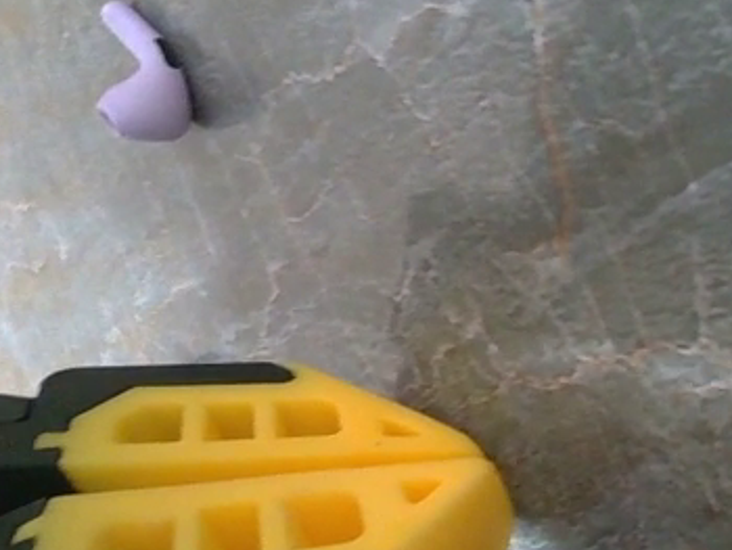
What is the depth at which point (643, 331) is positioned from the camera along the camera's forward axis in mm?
92

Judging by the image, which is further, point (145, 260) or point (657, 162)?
point (145, 260)

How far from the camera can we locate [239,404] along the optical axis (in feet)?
0.424

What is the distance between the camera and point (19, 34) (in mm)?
240

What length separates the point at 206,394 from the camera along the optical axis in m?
0.131

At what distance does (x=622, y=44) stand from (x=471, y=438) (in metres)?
0.066

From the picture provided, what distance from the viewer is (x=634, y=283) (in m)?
0.091

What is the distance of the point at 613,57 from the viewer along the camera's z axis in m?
0.085

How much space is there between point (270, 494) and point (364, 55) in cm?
6.2

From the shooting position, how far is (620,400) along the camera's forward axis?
3.86 inches

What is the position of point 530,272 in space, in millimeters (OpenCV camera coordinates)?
(21, 0, 105)

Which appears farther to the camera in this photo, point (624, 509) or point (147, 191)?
point (147, 191)

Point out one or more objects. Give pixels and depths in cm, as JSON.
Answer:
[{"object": "lilac earbud", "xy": [145, 74], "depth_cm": 16.1}]

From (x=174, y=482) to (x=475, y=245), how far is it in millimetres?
54

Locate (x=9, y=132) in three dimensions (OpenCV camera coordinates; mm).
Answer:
(-115, -46, 282)

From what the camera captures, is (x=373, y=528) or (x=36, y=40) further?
(x=36, y=40)

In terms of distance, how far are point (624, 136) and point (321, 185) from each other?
6.3 centimetres

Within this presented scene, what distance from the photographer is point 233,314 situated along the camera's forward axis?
0.186 m
